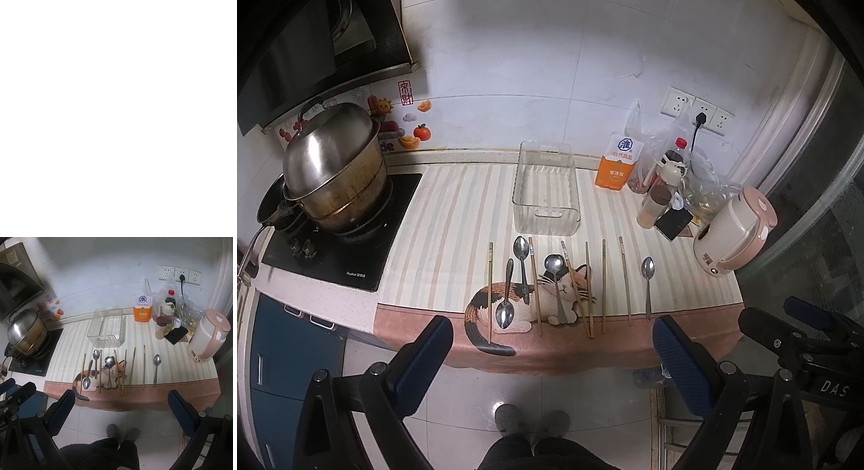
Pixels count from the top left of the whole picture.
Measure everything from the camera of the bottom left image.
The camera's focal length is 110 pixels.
I'd like the distance from the camera to the jar at (160, 327). I need it in centimeters. Number only.
48.5
What depth does the camera see the phone at (176, 334) at? I need it in centimeters. Number only.
53.9
What's the straight distance from the cat-print mat at (176, 366) over to the jar at (160, 327)? I need it in centimeters. Number only.
19.7
Ranking the cat-print mat at (176, 366) and the pink kettle at (210, 334) by distance from the camera, which comes out farther?
cat-print mat
What's the depth of the spot at (190, 354) in this frame? I need it in centimeters. Number only.
45.7
